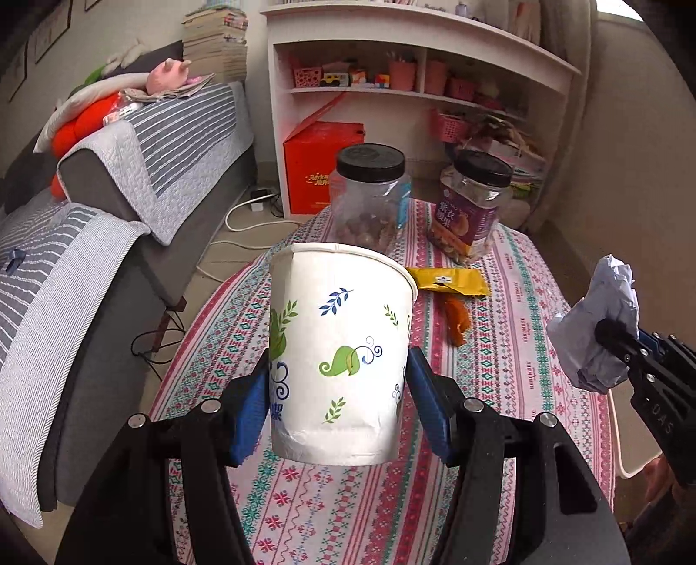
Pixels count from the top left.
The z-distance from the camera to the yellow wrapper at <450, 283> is 14.5 inches.
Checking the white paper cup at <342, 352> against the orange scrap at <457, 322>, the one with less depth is the white paper cup.
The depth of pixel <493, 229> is 15.0 inches.
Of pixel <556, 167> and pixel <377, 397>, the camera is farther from pixel <556, 167>.
